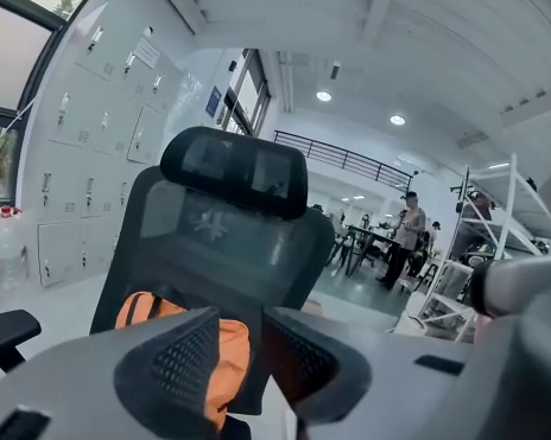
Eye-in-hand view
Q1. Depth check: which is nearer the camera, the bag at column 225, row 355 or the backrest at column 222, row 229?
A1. bag

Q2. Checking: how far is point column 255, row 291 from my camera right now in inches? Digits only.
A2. 15.1

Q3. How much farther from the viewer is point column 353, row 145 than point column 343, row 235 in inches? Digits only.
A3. 97.8

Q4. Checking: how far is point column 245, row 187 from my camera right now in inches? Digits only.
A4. 15.6

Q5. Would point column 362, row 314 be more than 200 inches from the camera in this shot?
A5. No.

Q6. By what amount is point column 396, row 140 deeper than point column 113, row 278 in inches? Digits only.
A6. 197.3

